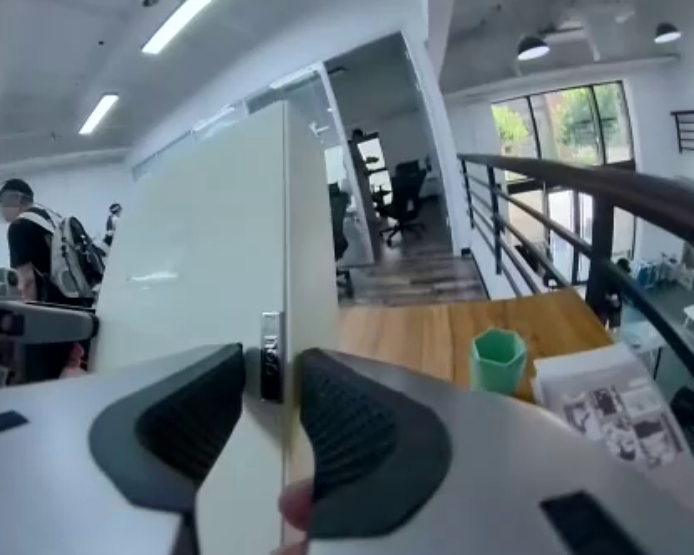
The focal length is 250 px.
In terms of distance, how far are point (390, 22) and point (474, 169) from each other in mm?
2455

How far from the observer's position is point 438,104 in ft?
6.877

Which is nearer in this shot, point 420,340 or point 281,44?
point 420,340

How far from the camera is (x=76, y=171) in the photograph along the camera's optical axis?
257.3 cm

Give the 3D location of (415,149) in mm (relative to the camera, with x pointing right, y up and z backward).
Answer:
(1445, 2403, -4623)

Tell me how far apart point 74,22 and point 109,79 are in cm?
123.1

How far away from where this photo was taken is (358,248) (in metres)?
3.025

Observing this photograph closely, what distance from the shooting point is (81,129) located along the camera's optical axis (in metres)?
1.837

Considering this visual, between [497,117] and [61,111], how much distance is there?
26.592ft

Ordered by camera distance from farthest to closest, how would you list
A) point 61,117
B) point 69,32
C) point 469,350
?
1. point 61,117
2. point 69,32
3. point 469,350

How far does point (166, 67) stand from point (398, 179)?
3848 mm

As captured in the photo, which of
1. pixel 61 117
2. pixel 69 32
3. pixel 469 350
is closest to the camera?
pixel 469 350

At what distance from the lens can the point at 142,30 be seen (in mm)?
1410

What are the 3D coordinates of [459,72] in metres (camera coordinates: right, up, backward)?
(2.326, 3.537, -3.743)

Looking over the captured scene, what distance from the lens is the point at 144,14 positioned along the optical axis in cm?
123.3

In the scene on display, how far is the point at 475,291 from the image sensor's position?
2.060m

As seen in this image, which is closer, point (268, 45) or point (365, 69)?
point (268, 45)

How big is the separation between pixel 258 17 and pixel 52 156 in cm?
414.7

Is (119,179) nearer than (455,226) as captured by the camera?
No

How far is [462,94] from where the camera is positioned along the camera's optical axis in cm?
391.1

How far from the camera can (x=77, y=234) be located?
0.809m

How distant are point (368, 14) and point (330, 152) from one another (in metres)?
1.550

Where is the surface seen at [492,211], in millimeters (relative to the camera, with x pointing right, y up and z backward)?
(1107, 442, -1832)
